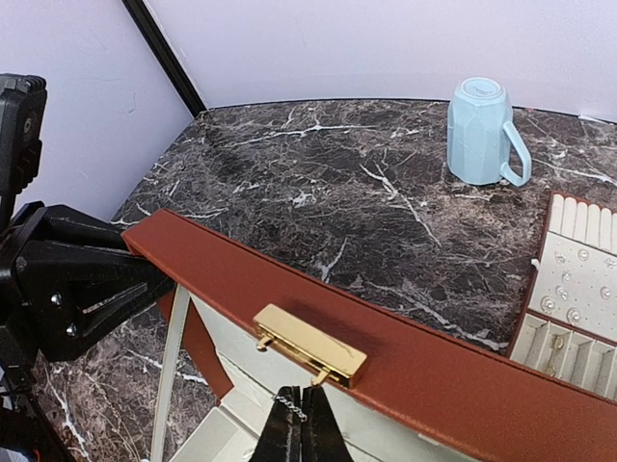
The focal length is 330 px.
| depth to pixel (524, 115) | 40 cm |
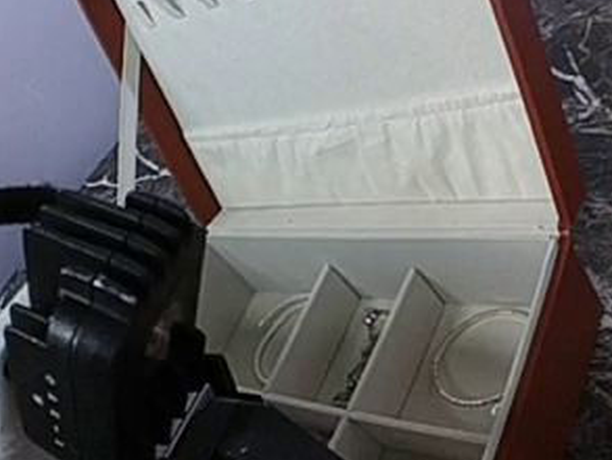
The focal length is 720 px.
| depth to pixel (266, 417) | 18 cm |
